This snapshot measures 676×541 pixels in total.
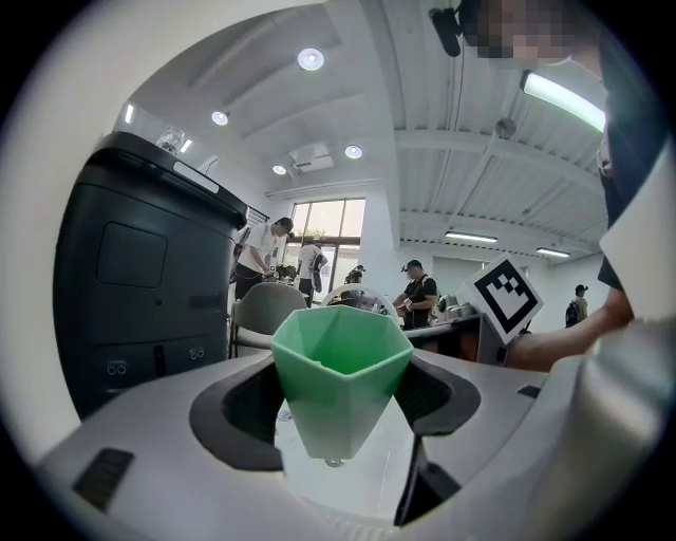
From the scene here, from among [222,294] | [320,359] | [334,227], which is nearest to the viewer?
[320,359]

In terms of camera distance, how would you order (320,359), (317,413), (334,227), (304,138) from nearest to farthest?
(317,413) < (320,359) < (304,138) < (334,227)

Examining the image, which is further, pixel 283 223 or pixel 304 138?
pixel 304 138

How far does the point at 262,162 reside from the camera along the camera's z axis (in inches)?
211.37

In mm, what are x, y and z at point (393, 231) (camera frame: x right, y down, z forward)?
(1393, -983, 3790)

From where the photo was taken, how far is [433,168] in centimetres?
183.4

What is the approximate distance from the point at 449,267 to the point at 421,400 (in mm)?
5612

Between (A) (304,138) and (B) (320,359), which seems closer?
(B) (320,359)

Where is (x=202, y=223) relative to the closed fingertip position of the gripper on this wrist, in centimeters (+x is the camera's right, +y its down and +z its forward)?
(-38.0, -18.6, 24.3)

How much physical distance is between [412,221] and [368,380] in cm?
369.1

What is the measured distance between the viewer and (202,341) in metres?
0.369

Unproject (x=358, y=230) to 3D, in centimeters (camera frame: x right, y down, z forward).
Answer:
(74.6, -143.1, 550.4)

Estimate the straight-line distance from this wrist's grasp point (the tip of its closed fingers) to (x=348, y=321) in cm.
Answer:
1.7

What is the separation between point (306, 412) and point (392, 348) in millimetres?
71

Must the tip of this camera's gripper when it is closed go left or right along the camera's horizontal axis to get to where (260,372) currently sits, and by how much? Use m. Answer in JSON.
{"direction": "left", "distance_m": 0.050}

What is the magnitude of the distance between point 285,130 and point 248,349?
5690mm

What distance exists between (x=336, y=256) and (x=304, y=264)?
2543 mm

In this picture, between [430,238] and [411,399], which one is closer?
[411,399]

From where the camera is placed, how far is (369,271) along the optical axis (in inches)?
200.51

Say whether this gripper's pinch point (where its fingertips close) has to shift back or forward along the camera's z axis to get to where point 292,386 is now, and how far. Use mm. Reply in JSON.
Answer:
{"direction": "back", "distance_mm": 29}

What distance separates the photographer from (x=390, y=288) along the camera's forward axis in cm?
482.6

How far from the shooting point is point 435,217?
298.7 cm

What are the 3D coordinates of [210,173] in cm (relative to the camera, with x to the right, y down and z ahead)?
(-439.9, -339.7, 416.6)

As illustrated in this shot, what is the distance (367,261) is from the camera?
5147 millimetres

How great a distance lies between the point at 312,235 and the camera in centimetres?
614.2

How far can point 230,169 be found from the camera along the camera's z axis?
15.146 feet

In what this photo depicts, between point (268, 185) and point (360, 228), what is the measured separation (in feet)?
15.363
